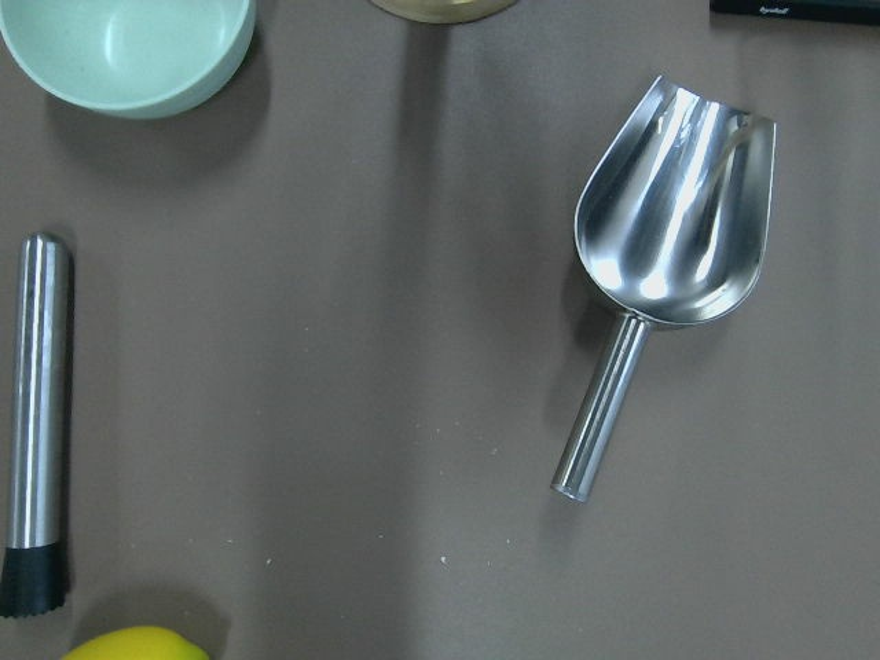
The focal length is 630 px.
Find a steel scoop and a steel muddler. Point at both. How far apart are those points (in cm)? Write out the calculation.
Steel scoop: at (659, 248), depth ≈ 33.7 cm
Steel muddler: at (37, 414), depth ≈ 35.1 cm
Gap in the image plane ≈ 35.2 cm
Depth gap = 35.1 - 33.7 = 1.4 cm
Straight-line distance = √(gap in the image plane² + depth gap²) = √(35.2² + 1.4²) = 35.2 cm
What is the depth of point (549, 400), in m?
0.356
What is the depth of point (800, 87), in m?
0.364
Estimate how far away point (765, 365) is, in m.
0.353
